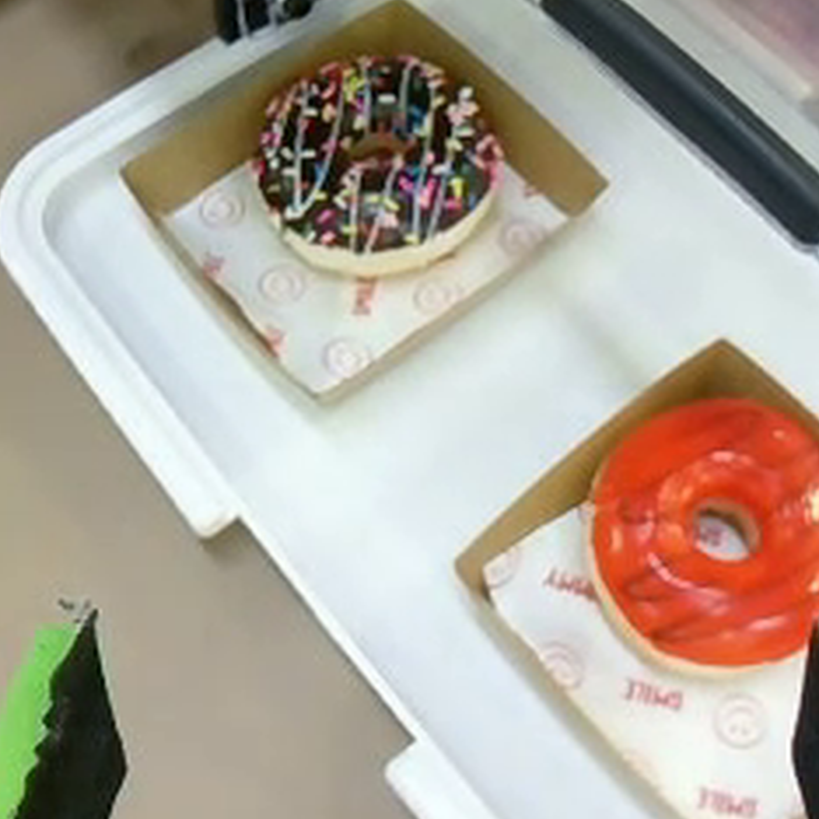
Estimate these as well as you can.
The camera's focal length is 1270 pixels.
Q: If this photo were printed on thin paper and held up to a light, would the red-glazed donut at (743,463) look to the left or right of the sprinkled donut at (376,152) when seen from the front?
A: right
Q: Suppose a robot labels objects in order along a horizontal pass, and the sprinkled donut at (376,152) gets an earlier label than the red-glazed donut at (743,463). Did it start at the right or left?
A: left
